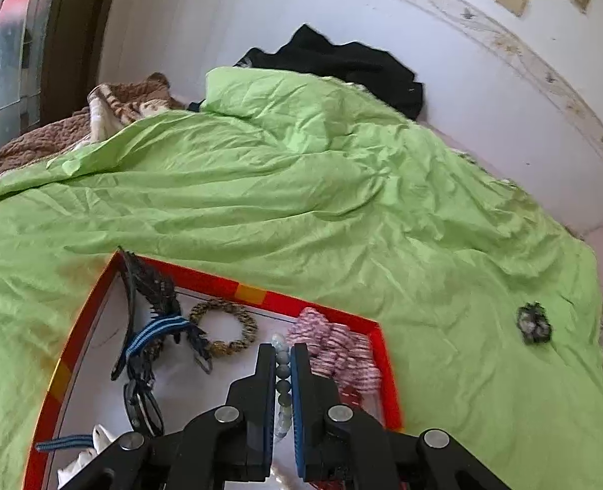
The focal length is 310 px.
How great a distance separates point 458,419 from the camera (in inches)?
10.82

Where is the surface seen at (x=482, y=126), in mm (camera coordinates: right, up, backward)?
(511, 343, -716)

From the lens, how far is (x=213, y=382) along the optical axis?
0.206 metres

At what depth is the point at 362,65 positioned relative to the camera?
0.585 meters

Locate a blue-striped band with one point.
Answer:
(154, 331)

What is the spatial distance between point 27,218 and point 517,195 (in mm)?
815

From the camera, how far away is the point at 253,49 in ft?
2.000

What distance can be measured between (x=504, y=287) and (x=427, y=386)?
14.82 inches

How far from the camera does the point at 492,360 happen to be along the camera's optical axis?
378 mm

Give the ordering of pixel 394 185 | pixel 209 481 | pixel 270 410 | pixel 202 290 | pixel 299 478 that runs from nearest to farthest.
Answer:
pixel 209 481, pixel 270 410, pixel 299 478, pixel 202 290, pixel 394 185

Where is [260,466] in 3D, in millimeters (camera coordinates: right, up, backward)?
(-9, -53, -60)

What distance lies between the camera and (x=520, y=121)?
0.668m

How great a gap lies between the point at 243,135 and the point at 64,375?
441 millimetres

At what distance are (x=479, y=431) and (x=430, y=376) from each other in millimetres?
99

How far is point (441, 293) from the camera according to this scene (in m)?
0.442

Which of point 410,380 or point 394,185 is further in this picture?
point 394,185

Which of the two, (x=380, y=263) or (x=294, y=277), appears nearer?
(x=294, y=277)

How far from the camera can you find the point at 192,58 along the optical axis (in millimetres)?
764
